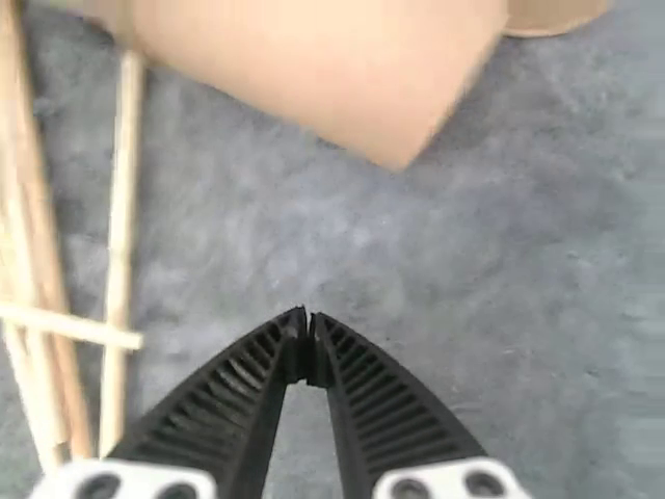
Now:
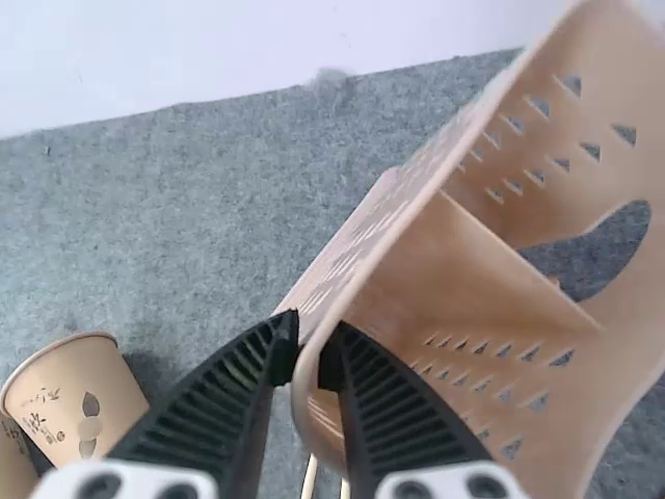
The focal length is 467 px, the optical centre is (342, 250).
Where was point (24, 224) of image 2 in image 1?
out of view
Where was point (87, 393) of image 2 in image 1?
out of view
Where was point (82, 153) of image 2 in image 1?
out of view
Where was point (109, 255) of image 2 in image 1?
out of view
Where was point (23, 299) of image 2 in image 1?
out of view
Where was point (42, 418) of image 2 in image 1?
out of view
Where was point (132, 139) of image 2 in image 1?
out of view
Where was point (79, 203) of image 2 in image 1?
out of view
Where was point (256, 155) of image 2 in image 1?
out of view
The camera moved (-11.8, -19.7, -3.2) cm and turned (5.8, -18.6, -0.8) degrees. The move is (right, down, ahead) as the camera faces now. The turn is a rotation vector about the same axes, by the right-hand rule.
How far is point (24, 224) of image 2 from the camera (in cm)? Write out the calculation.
Same point in image 1: out of view, so can't triangulate
Estimated depth ~ 42.9 cm
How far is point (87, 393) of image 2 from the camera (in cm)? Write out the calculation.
Same point in image 1: out of view, so can't triangulate
Estimated depth ~ 27.5 cm
